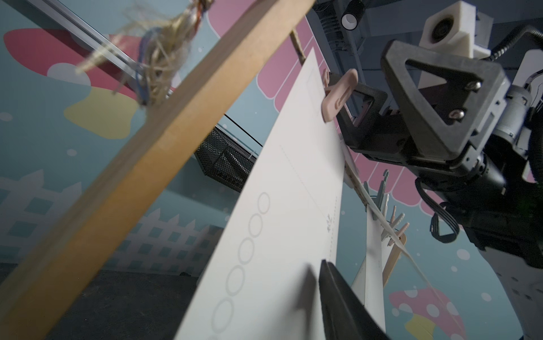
Give me the range from the camera to the surface at [116, 205]. Use cm. Digits only.
=> 5.6
Is the surface at [237, 315] further away from the camera than the surface at [336, 144]? (Y/N)
=> N
The surface at [268, 238] — depth, in cm? Digits only.
=> 8.1
Checking: how far is the surface at [268, 155] from my camera right now, in cm? Digits only.
=> 8.3
Estimate the distance from the camera to the surface at [64, 104]. Use cm. Digits only.
=> 36.4
What is the depth value of the surface at [426, 51], in cm? Digits only.
=> 11.6
